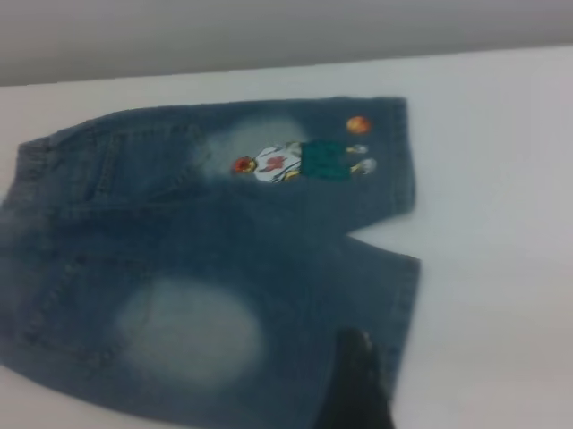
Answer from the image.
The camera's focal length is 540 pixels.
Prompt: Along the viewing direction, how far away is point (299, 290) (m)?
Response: 0.528

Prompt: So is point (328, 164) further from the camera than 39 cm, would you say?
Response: yes

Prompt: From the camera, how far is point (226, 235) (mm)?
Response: 584

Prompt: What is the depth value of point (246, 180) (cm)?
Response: 63.4

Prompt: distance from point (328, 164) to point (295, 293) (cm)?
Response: 17.3

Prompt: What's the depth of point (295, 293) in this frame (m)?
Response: 0.527

